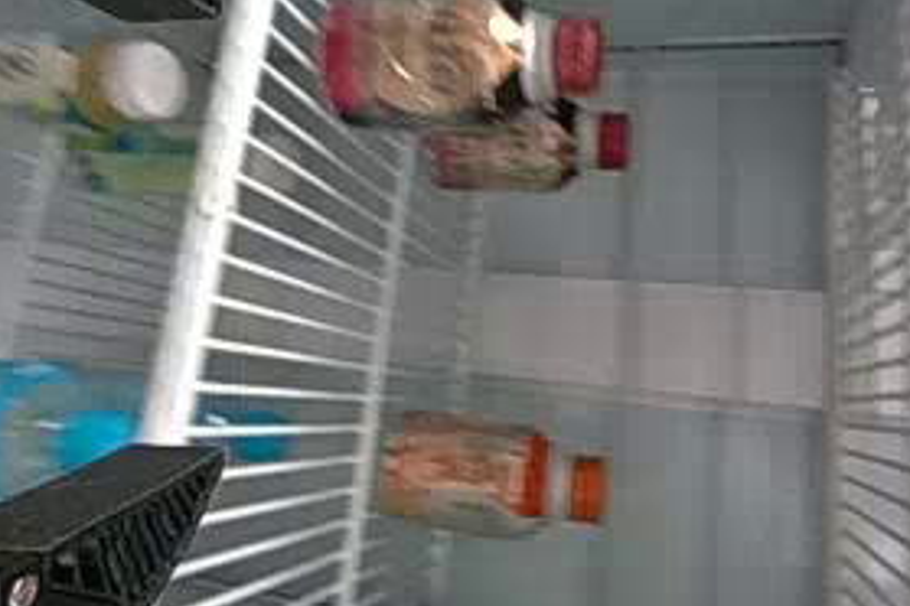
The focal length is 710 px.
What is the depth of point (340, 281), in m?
0.622
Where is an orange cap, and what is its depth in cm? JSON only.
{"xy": [591, 467], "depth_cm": 40.0}
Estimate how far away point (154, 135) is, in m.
0.484
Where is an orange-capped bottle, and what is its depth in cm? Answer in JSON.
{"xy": [477, 480], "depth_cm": 39.5}
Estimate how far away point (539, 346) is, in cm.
56.1
